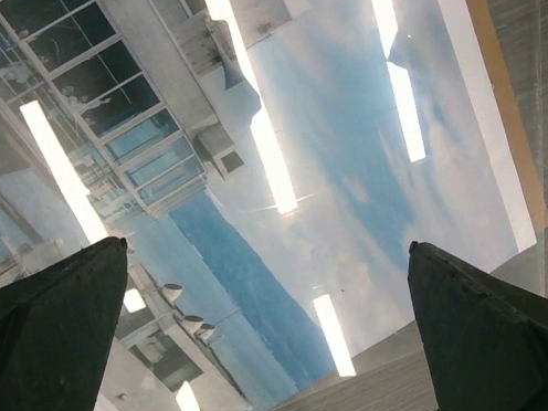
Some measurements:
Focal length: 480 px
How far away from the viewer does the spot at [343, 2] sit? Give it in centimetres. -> Around 22.9 centimetres.
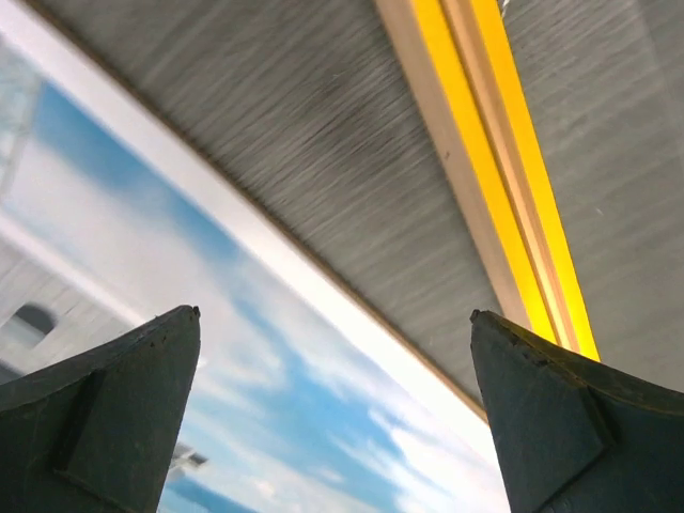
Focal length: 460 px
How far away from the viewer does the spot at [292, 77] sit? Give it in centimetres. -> Around 14.4 centimetres.
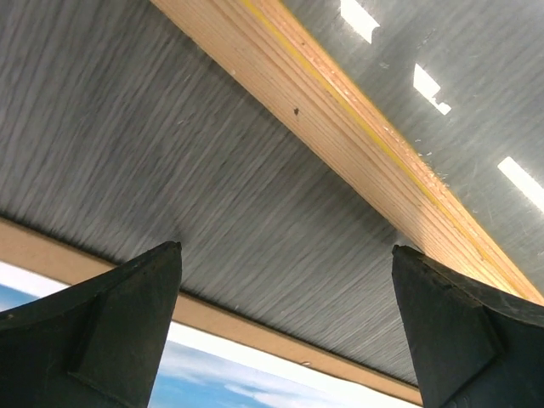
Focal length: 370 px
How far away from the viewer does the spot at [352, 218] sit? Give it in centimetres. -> Around 14.4 centimetres.
